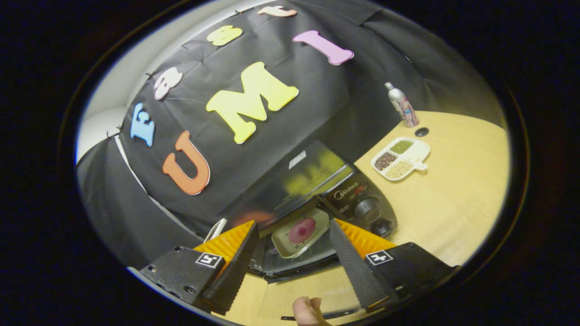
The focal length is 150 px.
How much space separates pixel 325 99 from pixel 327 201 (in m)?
0.503

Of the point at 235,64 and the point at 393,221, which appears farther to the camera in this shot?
the point at 235,64

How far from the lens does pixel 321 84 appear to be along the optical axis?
19.21 inches

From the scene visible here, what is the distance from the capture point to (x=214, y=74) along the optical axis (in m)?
0.466

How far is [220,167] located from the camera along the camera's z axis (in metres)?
0.602

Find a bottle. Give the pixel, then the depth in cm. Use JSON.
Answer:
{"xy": [402, 105], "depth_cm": 33.1}

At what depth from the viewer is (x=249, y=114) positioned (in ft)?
1.758

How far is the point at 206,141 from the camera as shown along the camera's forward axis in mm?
565

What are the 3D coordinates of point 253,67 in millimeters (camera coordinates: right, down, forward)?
(-158, -475, 465)

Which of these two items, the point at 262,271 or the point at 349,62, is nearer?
the point at 262,271

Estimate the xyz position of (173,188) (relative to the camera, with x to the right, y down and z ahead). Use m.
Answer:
(-0.660, 0.142, 0.612)

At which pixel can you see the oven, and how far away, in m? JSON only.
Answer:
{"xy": [358, 199], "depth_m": 0.155}

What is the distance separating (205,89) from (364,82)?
0.711 metres

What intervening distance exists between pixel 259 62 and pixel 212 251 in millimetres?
690

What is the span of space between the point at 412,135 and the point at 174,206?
121.3cm

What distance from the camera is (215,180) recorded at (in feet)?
2.035

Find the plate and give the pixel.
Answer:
(300, 232)

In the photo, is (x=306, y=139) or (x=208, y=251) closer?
(x=208, y=251)

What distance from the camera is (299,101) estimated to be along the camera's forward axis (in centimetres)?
51.7

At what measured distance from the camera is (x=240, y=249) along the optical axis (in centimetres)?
8.7
